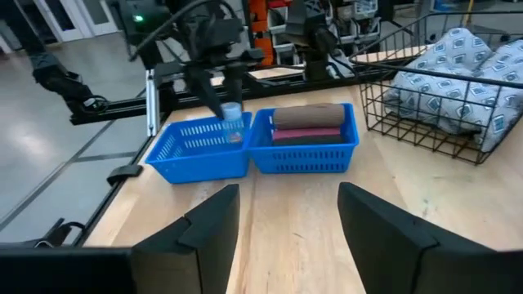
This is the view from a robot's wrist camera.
How far should the jaws open to grab the brown roll located at (315, 115)?
around 0.034 m
the small white bottle located at (231, 107), width
around 0.032 m
If I'm looking through this camera, how far away is the small white bottle located at (231, 107)?
around 0.413 m
How long would the brown roll located at (315, 115) be if I held it up to a ruler?
around 0.107 m
Guess how far the brown roll located at (315, 115) is from the lens.
around 0.394 m
Measure the straight-line distance from the small white bottle located at (231, 107) to the brown roll located at (315, 115).
around 0.130 m
